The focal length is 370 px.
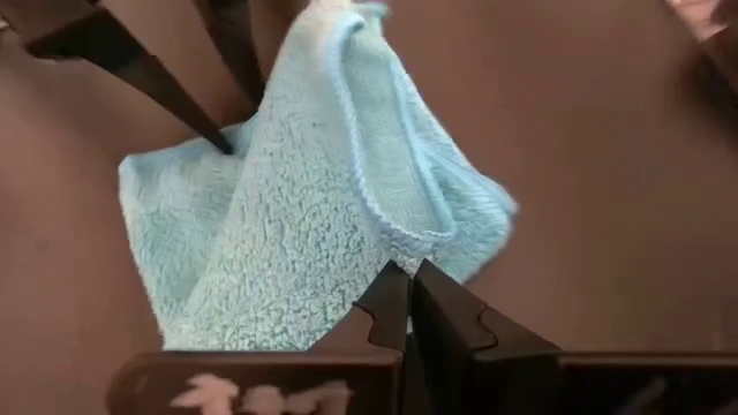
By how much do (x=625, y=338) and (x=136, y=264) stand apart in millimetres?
206

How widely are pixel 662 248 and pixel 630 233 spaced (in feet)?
0.04

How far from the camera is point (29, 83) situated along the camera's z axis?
225 millimetres

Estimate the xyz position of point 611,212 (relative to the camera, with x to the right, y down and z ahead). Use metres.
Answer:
(0.102, 0.001, 0.155)

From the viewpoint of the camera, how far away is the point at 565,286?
5.77 inches

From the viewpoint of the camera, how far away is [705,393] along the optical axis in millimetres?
35

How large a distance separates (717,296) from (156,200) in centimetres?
23.9

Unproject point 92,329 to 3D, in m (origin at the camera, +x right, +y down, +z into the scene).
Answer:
(-0.122, 0.052, 0.162)

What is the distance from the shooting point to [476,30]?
20.0cm

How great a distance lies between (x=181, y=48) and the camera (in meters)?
0.22

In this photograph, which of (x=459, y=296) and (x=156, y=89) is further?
(x=156, y=89)

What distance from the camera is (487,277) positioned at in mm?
151

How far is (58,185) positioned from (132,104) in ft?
0.19

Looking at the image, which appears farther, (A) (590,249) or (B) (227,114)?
(B) (227,114)

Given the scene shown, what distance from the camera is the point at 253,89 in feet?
0.62

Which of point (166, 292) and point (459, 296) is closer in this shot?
point (459, 296)

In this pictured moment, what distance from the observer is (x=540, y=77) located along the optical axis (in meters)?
0.18

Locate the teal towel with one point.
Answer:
[290,232]
